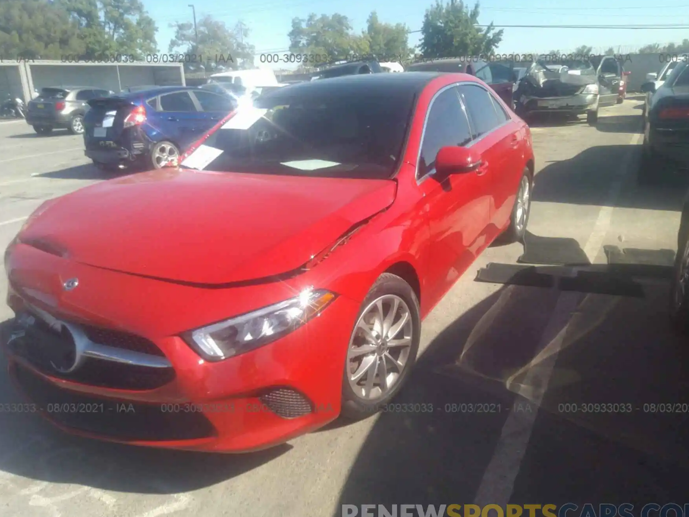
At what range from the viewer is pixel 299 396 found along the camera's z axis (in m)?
2.33

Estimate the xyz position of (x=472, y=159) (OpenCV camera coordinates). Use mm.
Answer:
(724, -560, 3284)

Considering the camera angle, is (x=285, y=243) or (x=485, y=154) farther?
(x=485, y=154)

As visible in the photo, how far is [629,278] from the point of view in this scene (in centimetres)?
454

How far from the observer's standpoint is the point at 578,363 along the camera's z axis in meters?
3.37

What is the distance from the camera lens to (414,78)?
3.98 m

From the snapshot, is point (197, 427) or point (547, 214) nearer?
point (197, 427)

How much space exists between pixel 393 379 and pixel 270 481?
80cm

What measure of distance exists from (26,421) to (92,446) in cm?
47

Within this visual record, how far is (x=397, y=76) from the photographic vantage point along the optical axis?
4.16 meters

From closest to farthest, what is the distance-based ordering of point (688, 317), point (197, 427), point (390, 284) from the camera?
point (197, 427) < point (390, 284) < point (688, 317)

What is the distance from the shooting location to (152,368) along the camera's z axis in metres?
2.16

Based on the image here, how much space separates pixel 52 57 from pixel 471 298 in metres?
54.3

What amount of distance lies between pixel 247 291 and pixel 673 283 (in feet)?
9.69

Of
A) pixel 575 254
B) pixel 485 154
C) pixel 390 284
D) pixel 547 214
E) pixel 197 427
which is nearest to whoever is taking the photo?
pixel 197 427

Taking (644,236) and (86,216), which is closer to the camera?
(86,216)

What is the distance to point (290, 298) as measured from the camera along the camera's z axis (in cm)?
225

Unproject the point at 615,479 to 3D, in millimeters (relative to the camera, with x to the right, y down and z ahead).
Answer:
(1156, 942, 2454)

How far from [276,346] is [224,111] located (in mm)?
9794

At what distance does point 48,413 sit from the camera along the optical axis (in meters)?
2.52

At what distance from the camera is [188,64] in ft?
234

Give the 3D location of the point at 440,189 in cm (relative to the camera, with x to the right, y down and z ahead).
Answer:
(55, -39, 333)

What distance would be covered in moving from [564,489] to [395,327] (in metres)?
1.03
